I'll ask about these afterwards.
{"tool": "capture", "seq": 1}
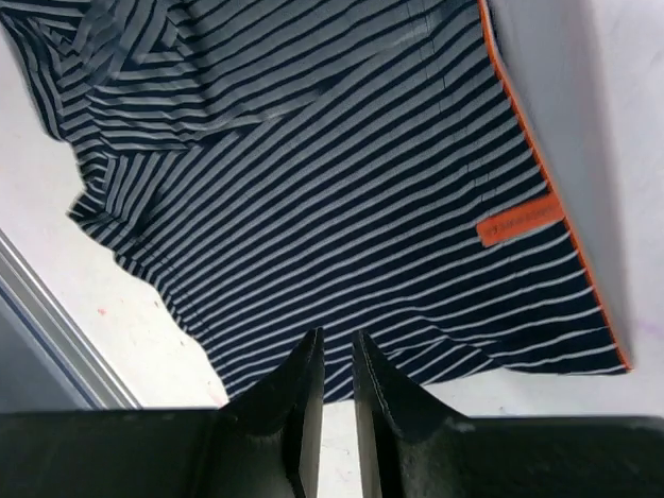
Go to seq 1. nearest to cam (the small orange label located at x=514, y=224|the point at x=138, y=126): The small orange label located at x=514, y=224.
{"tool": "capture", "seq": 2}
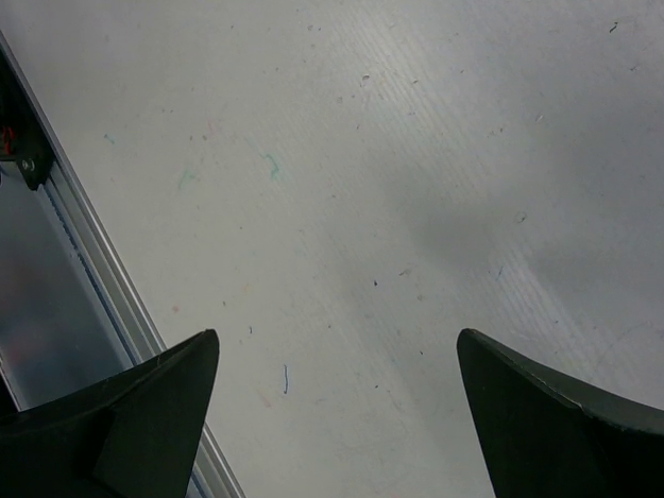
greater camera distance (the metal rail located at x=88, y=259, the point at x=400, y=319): The metal rail located at x=88, y=259.
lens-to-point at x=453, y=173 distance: 19.2 cm.
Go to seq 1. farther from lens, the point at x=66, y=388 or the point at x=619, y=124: The point at x=66, y=388.
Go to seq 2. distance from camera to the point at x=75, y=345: 52.5 cm.
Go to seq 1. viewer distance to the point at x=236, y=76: 18.5 cm.
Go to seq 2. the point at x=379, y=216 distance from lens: 22.1 cm.
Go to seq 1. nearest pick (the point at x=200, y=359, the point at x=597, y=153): The point at x=597, y=153.
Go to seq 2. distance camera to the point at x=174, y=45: 28.8 cm.
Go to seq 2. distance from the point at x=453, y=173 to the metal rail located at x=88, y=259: 40.3 cm.
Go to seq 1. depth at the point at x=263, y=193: 20.6 cm.
